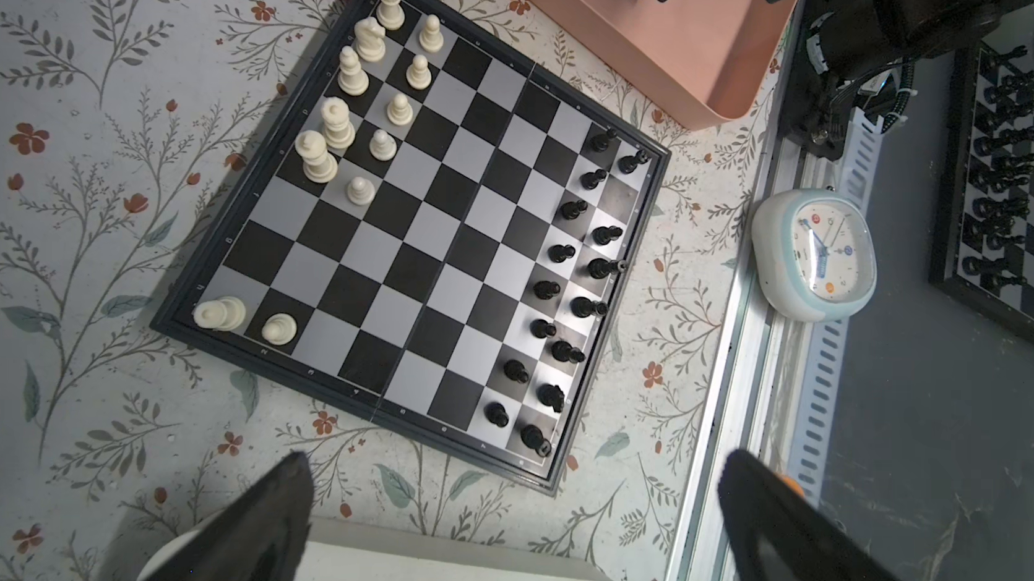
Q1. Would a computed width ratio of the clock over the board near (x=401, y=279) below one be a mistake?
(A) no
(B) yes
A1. A

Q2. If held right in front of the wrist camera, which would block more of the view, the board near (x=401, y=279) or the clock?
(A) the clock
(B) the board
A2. B

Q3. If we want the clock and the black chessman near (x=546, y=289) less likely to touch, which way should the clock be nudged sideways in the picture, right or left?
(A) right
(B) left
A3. A

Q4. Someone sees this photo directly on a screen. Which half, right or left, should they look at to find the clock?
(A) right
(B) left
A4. A

